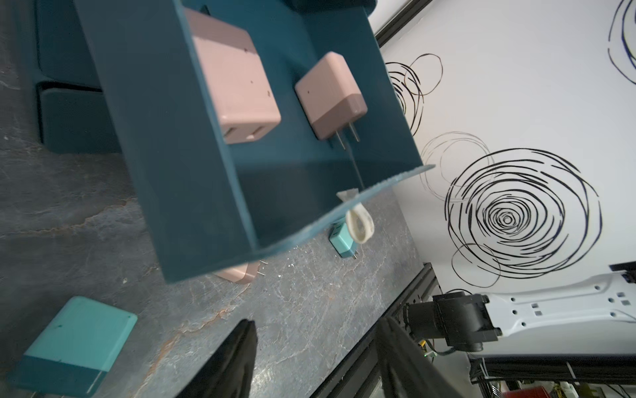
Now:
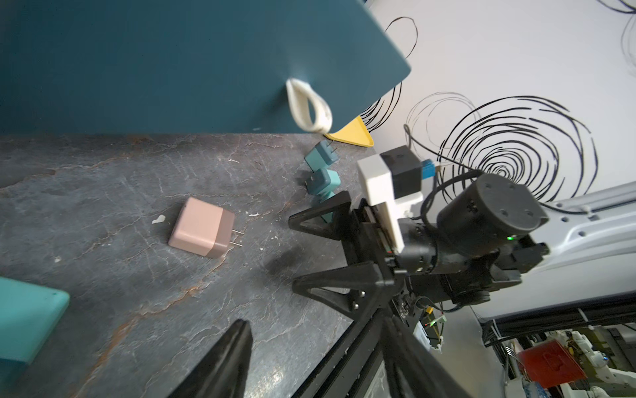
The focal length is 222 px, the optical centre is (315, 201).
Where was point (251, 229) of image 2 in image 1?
[273, 257]
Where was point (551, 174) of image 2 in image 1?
[555, 229]
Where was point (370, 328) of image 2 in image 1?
[366, 357]
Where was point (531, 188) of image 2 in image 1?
[533, 239]
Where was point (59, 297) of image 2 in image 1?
[131, 319]
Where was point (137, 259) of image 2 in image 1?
[182, 282]
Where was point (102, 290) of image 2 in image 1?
[155, 309]
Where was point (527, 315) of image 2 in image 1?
[516, 360]
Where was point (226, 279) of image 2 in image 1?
[248, 304]
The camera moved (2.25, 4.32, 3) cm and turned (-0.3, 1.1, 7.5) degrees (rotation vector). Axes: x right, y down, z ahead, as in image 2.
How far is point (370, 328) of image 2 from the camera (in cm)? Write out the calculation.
In image 1: (366, 357)
Lens distortion: small, but non-square pixels can throw off triangulation
Estimated depth ~ 32.3 cm
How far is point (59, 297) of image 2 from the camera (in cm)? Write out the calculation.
In image 1: (131, 319)
Lens distortion: small, but non-square pixels can throw off triangulation
Estimated depth ~ 12.4 cm
